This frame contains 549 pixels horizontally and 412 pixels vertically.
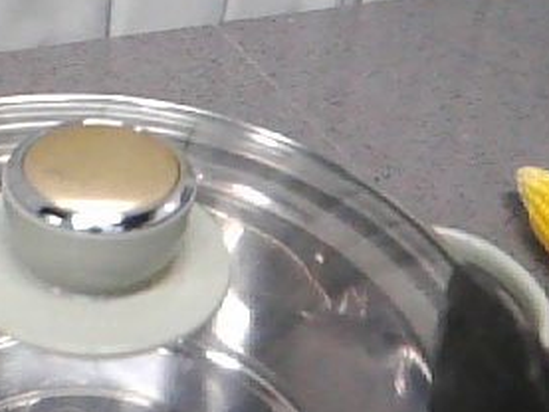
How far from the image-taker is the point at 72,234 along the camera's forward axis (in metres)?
0.214

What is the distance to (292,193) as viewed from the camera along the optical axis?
337 millimetres

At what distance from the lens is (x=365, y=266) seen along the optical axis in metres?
0.321

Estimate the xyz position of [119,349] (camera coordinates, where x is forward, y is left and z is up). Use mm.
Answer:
(220, 35, -33)

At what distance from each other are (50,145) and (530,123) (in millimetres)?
496

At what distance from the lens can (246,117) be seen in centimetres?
62.3

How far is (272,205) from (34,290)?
0.422 ft

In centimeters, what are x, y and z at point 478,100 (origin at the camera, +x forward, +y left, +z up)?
(68.5, -14.0, 7.4)

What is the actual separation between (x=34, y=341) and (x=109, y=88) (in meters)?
0.427

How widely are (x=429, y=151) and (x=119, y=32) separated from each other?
23.6 cm

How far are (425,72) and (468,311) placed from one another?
61.5 cm

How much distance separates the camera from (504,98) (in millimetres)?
693

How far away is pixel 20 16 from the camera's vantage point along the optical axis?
642mm

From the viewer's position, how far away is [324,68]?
2.273 ft

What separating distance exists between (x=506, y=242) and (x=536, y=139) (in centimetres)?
12.4

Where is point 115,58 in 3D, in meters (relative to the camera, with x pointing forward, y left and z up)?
(0.659, 0.109, 0.102)

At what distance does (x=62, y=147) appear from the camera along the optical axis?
0.754ft

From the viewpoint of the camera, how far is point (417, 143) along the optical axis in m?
0.629
